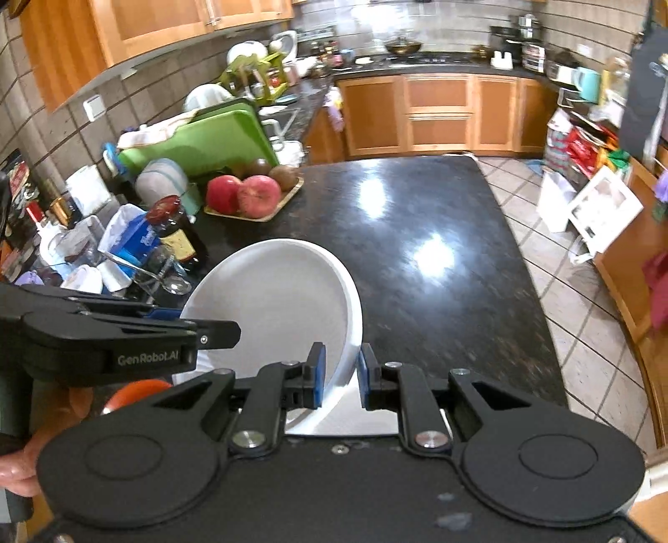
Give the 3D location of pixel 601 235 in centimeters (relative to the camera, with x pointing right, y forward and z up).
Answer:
(121.6, 108.2, 18.9)

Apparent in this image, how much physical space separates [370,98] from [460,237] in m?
2.218

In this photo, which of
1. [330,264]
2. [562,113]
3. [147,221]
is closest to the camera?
[330,264]

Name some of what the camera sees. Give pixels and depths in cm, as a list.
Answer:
- green cutting board (200, 141): 64.0 cm
- spoon (163, 275): 45.0 cm
- dark sauce bottle (178, 234): 46.8 cm

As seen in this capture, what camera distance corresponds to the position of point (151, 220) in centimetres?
43.9

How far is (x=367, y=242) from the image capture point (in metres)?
0.498

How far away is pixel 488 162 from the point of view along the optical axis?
243.8cm

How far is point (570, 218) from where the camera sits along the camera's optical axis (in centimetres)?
126.0

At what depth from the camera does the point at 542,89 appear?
1.842 meters

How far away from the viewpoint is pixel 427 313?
391mm

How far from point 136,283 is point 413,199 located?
525mm

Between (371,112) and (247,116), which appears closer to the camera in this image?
(247,116)

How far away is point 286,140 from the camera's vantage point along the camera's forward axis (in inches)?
47.12

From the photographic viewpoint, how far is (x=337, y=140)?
2198 mm

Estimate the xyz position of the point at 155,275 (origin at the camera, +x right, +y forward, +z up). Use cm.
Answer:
(-30.1, 43.8, 0.0)

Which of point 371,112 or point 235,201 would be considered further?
point 371,112

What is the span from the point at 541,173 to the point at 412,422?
2875 mm

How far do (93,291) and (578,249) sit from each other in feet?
7.211
